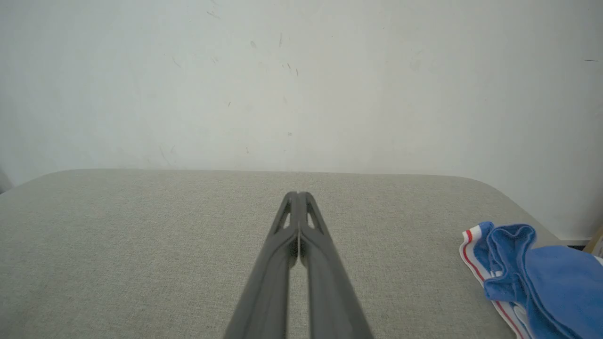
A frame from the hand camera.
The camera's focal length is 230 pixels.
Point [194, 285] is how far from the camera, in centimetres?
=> Somewhere near 24.0 cm.
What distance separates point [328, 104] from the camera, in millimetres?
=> Somewhere near 570 mm.
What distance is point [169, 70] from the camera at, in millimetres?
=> It's 574 mm away.
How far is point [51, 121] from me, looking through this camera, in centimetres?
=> I'd estimate 68.7 cm.
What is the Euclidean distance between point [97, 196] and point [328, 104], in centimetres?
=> It's about 51.4 cm.
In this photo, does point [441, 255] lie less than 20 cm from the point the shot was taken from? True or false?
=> False.
